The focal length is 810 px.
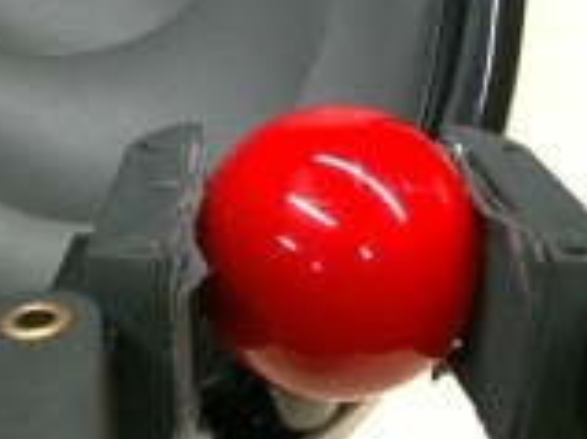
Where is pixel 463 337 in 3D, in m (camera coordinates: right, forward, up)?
(0.020, 0.096, -0.013)

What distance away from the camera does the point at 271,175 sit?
87mm

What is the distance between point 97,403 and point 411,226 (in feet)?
0.126

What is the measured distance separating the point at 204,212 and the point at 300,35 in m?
0.095

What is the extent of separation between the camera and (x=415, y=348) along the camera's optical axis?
0.087m

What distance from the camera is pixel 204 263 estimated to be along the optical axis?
0.088 metres

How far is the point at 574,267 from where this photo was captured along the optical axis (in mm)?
77

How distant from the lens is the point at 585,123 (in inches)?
12.33

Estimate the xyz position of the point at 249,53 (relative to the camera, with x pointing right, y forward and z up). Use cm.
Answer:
(-1.0, 18.1, 3.8)

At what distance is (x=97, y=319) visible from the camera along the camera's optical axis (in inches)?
2.79

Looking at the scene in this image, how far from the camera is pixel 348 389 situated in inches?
3.53

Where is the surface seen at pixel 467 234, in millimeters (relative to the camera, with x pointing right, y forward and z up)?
(19, 90, -1)

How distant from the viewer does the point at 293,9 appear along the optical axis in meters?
0.178

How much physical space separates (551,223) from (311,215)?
0.080ft

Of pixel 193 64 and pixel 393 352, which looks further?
pixel 193 64

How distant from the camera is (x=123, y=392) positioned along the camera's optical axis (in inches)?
3.13

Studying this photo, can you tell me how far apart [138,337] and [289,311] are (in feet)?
0.053
